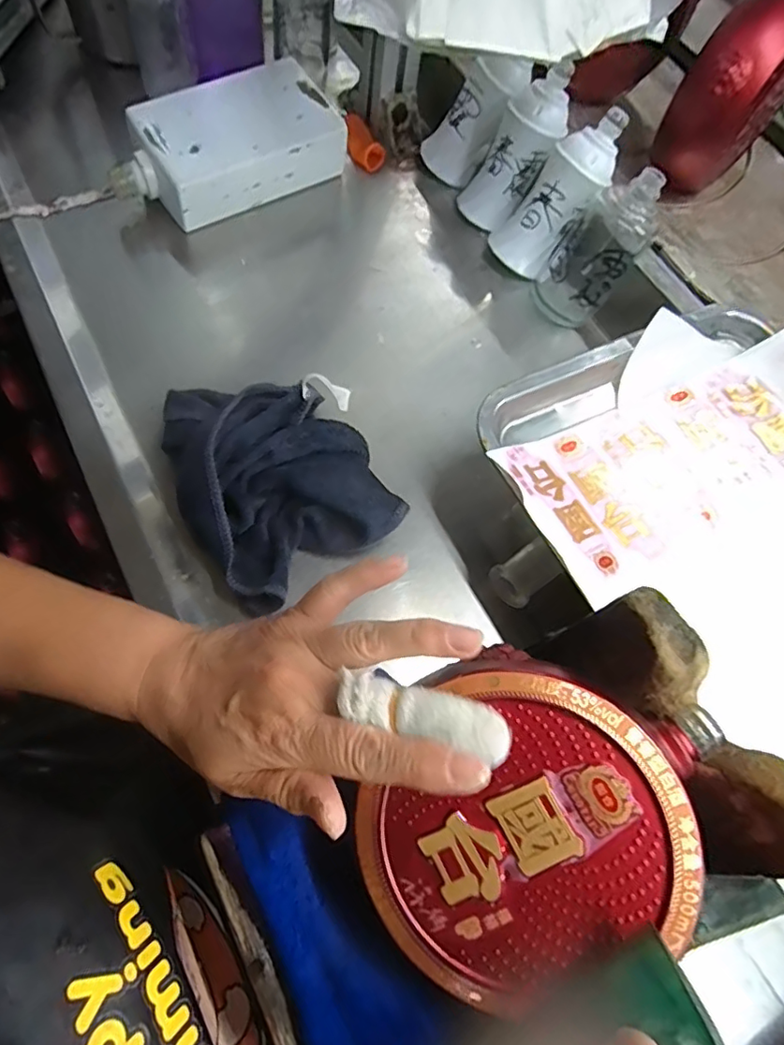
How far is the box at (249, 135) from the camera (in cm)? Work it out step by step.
Opposite edges: (136, 181), (340, 114)
True size ≈ 19.8 cm
Apparent size = sqrt((340 - 136)^2 + (181 - 114)^2) = 215 px
Focal length ≈ 550 px
Distance from the camera = focal length * true size / apparent size = 550 * 19.8 / 215 = 50.7 cm
